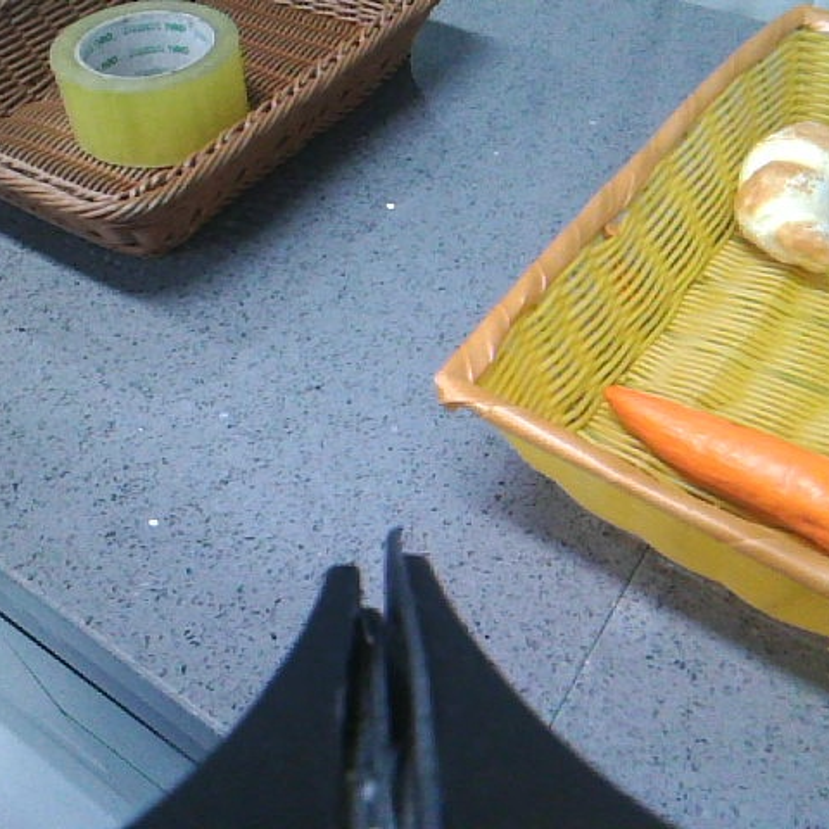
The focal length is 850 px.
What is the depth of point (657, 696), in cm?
30.6
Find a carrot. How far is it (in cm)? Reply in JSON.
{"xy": [784, 486], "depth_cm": 31.1}
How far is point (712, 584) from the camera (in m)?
0.334
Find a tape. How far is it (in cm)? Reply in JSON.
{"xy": [149, 82], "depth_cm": 47.5}
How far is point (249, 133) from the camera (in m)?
0.438
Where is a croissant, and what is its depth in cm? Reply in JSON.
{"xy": [819, 185], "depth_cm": 41.7}
